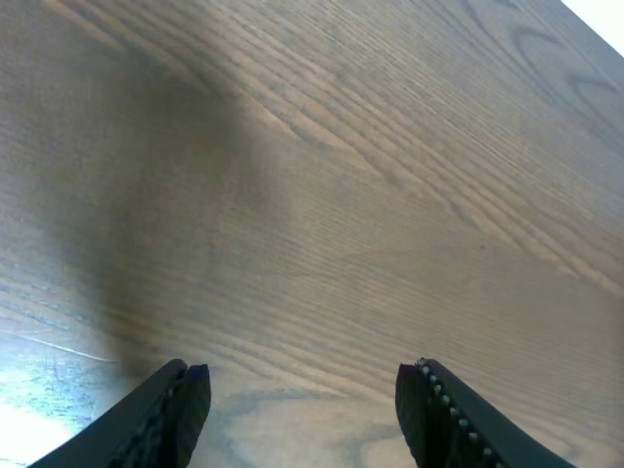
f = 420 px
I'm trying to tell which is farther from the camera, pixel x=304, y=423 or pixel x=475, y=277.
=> Comparing pixel x=304, y=423 with pixel x=475, y=277, the object at greater depth is pixel x=475, y=277.
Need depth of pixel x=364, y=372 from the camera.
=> Pixel x=364, y=372 appears at a camera distance of 33.5 cm.
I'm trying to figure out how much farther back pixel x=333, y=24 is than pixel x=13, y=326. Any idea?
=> Along the optical axis, pixel x=333, y=24 is offset behind pixel x=13, y=326 by 13.5 cm.
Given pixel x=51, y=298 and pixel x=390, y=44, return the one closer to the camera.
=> Of pixel x=51, y=298 and pixel x=390, y=44, the one in front from the camera's view is pixel x=51, y=298.
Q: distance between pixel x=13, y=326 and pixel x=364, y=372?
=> The 3D distance between pixel x=13, y=326 and pixel x=364, y=372 comes to 24.0 cm.
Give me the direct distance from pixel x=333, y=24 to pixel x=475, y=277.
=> The segment joining pixel x=333, y=24 and pixel x=475, y=277 has a length of 26.6 cm.
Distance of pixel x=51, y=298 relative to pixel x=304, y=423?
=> The straight-line distance between pixel x=304, y=423 and pixel x=51, y=298 is 18.8 cm.
